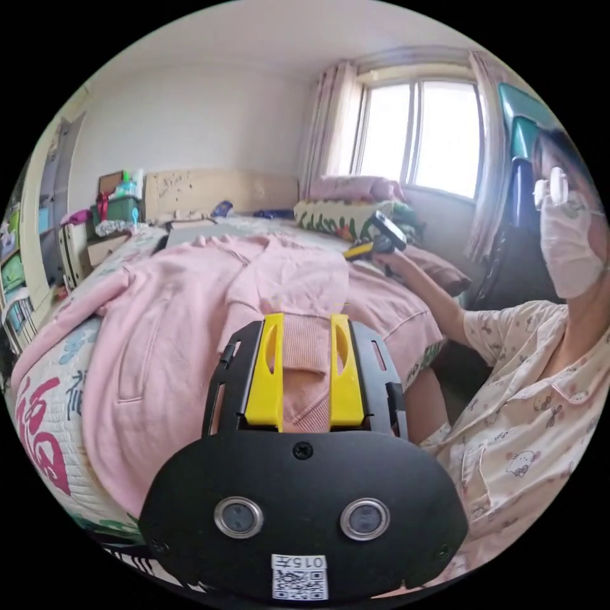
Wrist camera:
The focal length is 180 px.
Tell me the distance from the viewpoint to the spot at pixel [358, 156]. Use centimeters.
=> Approximately 178.9 cm
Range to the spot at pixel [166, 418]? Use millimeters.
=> Approximately 131 mm
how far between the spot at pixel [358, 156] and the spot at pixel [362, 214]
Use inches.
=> Approximately 63.8 in
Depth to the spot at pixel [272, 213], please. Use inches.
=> Approximately 82.2 in
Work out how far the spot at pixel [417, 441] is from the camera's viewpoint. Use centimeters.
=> Approximately 37.6 cm
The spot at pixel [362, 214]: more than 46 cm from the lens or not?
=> Yes
